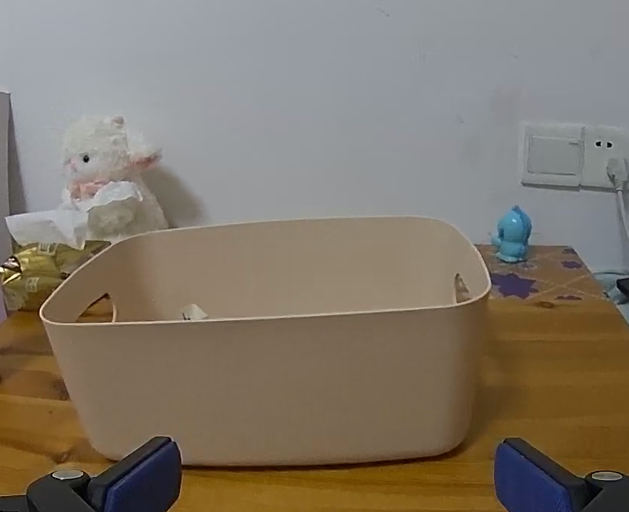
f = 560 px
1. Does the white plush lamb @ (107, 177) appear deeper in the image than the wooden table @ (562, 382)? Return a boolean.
true
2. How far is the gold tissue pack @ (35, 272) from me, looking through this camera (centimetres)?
Somewhere near 65.5 centimetres.
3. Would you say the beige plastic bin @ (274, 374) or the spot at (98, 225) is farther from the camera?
That's the spot at (98, 225).
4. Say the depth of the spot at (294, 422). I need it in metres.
0.335 metres from the camera.
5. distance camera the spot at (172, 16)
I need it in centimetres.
74.0 centimetres or so.
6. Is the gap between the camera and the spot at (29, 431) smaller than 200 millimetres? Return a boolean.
false
